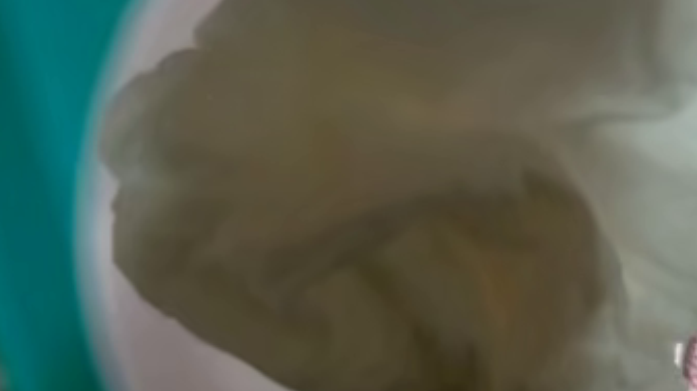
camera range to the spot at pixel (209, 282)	12 cm
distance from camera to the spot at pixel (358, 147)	11 cm
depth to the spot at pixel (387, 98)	11 cm
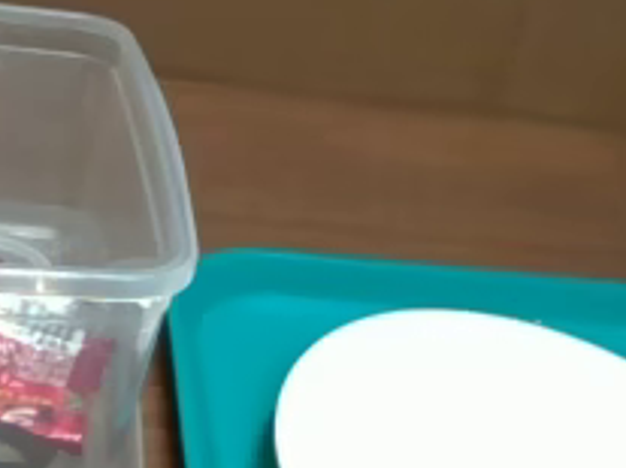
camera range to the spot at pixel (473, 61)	66 cm
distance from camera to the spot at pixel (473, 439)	38 cm
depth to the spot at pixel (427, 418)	38 cm
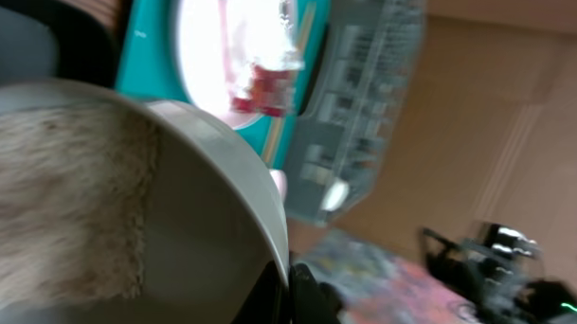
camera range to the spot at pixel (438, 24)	95 cm
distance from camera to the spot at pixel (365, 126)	77 cm
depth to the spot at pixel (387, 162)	106 cm
